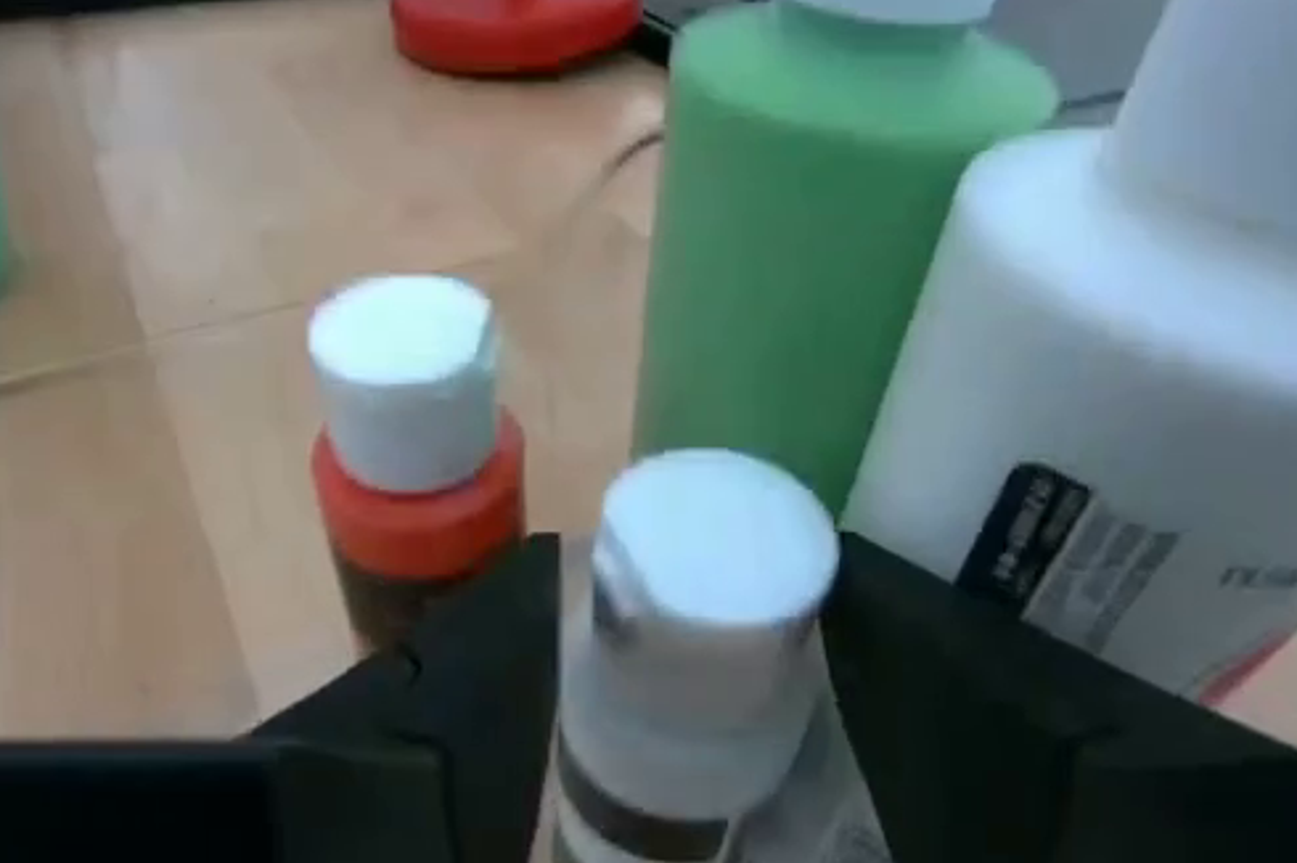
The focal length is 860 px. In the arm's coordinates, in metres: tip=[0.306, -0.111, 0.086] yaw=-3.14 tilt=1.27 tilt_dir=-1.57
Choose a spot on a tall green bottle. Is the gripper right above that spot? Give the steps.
Tall green bottle: at (819, 231)
Where the gripper would land: (689, 567)
Gap right in the picture ~ 0.014 m
Gap up in the picture ~ 0.018 m
Picture right, in the arm's axes = (cos(yaw), sin(yaw)) = (cos(-3.14), sin(-3.14)) = (-1.000, -0.002)
Picture up, in the arm's axes = (-sin(yaw), cos(yaw)) = (0.002, -1.000)
Move = gap right * picture right + gap up * picture up = 0.014 * (-1.000, -0.002) + 0.018 * (0.002, -1.000) = (-0.014, -0.018) m
Goal = tip + move = (0.306, -0.111) + (-0.014, -0.018) = (0.292, -0.129) m
Distance to move = sqrt((-0.014)**2 + (-0.018)**2) = 0.023 m
Lined up (within 0.02 m)? 0.023 >= 0.02, so no
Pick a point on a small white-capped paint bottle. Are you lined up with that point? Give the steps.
Small white-capped paint bottle: at (710, 575)
Where the gripper would land: (689, 567)
Gap right in the picture ~ 0.001 m
Gap up in the picture ~ -0.012 m
Picture right, in the arm's axes = (cos(yaw), sin(yaw)) = (cos(-3.14), sin(-3.14)) = (-1.000, -0.002)
Picture up, in the arm's axes = (-sin(yaw), cos(yaw)) = (0.002, -1.000)
Move = gap right * picture right + gap up * picture up = 0.001 * (-1.000, -0.002) + (-0.012) * (0.002, -1.000) = (-0.001, 0.012) m
Goal = tip + move = (0.306, -0.111) + (-0.001, 0.012) = (0.305, -0.099) m
Distance to move = sqrt((-0.001)**2 + 0.012**2) = 0.012 m
Lined up (within 0.02 m)? 0.012 < 0.02, so yes
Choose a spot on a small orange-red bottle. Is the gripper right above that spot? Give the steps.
Small orange-red bottle: at (411, 456)
Where the gripper would land: (689, 567)
Gap right in the picture ~ -0.036 m
Gap up in the picture ~ 0.012 m
Picture right, in the arm's axes = (cos(yaw), sin(yaw)) = (cos(-3.14), sin(-3.14)) = (-1.000, -0.002)
Picture up, in the arm's axes = (-sin(yaw), cos(yaw)) = (0.002, -1.000)
Move = gap right * picture right + gap up * picture up = -0.036 * (-1.000, -0.002) + 0.012 * (0.002, -1.000) = (0.036, -0.012) m
Goal = tip + move = (0.306, -0.111) + (0.036, -0.012) = (0.342, -0.123) m
Distance to move = sqrt(0.036**2 + (-0.012)**2) = 0.038 m
Lined up (within 0.02 m)? 0.038 >= 0.02, so no
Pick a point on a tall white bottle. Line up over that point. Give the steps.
Tall white bottle: at (1197, 374)
Where the gripper would land: (689, 567)
Gap right in the picture ~ 0.036 m
Gap up in the picture ~ -0.019 m (measured in the arm's xy plane; from this camera angle, the point appears above the landing spot)
Picture right, in the arm's axes = (cos(yaw), sin(yaw)) = (cos(-3.14), sin(-3.14)) = (-1.000, -0.002)
Picture up, in the arm's axes = (-sin(yaw), cos(yaw)) = (0.002, -1.000)
Move = gap right * picture right + gap up * picture up = 0.036 * (-1.000, -0.002) + (-0.019) * (0.002, -1.000) = (-0.036, 0.019) m
Goal = tip + move = (0.306, -0.111) + (-0.036, 0.019) = (0.270, -0.092) m
Distance to move = sqrt((-0.036)**2 + 0.019**2) = 0.041 m
Lined up before the move (within 0.02 m)? 0.041 >= 0.02, so no
